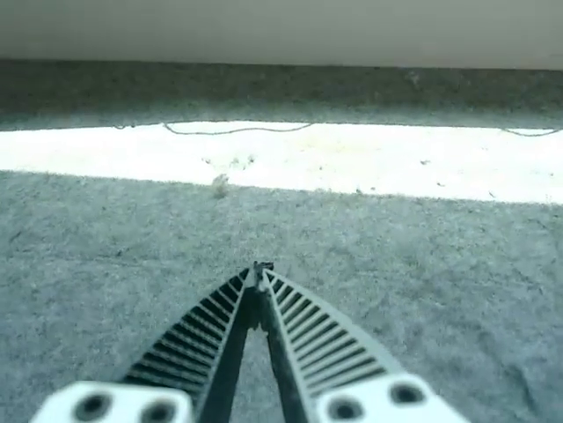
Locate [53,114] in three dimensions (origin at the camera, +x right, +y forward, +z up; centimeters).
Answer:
(-24.2, 42.3, 10.3)

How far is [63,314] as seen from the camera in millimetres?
269

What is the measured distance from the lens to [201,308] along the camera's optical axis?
0.347ft

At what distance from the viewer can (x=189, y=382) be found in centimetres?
8.3

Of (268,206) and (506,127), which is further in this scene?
(506,127)

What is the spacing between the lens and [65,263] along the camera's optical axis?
296mm

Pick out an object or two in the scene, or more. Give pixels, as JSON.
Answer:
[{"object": "thin cable", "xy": [237, 130]}]

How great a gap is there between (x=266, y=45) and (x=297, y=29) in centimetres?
4.2

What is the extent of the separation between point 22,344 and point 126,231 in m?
0.102

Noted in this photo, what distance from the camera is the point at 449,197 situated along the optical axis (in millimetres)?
338

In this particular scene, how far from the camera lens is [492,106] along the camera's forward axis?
0.427m

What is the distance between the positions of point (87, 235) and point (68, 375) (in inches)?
4.33

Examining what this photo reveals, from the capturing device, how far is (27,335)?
10.20 inches

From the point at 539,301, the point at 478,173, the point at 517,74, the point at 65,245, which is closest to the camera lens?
the point at 539,301

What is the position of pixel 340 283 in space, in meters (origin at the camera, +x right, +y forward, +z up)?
(0.043, 0.283, -0.051)

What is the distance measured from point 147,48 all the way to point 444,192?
1.258 ft

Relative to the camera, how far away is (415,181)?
1.151 feet

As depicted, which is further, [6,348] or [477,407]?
[6,348]
